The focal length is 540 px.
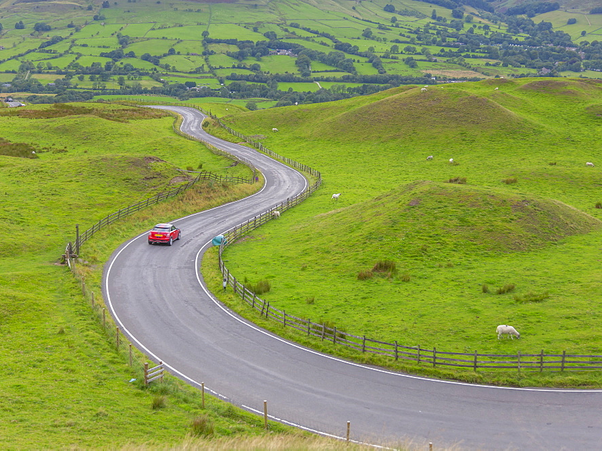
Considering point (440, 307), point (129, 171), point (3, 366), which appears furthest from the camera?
point (129, 171)

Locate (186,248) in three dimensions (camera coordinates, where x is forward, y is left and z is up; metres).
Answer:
(50.96, 10.72, -2.13)

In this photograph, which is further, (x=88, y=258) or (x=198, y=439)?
(x=88, y=258)

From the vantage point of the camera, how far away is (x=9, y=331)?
3000 centimetres

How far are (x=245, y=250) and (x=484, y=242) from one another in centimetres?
2121

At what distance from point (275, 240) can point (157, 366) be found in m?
27.0

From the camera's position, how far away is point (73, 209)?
189 ft

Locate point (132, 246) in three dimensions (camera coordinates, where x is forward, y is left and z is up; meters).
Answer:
(50.67, 15.69, -1.99)

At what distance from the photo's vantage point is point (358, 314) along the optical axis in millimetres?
34244

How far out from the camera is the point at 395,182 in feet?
254

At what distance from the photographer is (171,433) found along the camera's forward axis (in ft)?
69.9

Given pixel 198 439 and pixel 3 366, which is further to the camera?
pixel 3 366

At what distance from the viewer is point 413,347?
2914 centimetres

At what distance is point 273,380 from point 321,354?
4.03 m

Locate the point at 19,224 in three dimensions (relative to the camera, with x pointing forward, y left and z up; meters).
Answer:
(51.10, 26.38, 0.09)

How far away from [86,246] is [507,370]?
35871mm

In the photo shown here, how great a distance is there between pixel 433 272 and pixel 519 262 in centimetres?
731

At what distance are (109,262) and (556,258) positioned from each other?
3658 centimetres

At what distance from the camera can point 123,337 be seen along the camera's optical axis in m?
31.5

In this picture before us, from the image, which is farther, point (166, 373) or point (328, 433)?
point (166, 373)

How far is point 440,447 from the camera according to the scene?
21.5m

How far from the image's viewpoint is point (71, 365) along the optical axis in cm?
2654

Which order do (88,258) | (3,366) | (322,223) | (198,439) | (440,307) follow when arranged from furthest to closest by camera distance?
1. (322,223)
2. (88,258)
3. (440,307)
4. (3,366)
5. (198,439)
